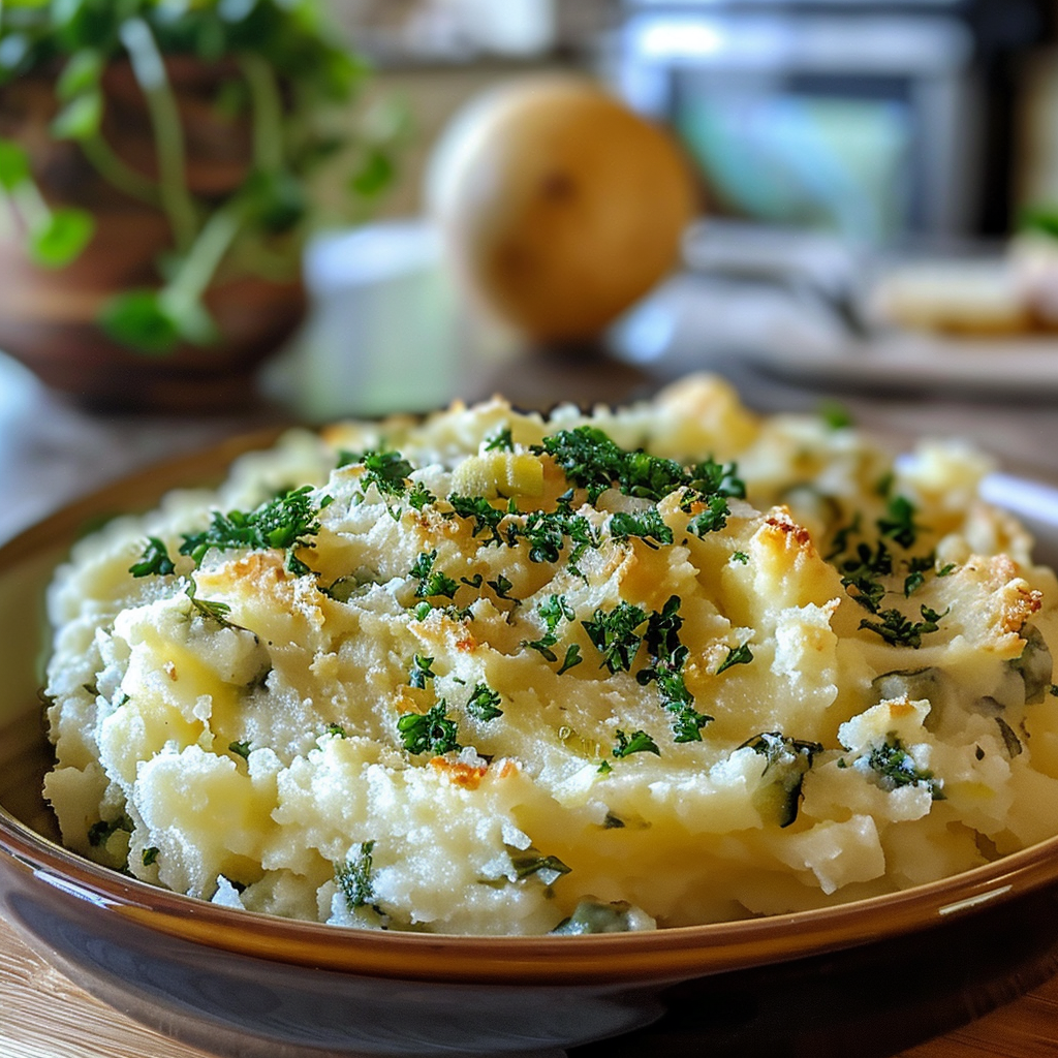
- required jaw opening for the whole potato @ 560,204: 0.075 m
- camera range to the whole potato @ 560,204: 0.570 m
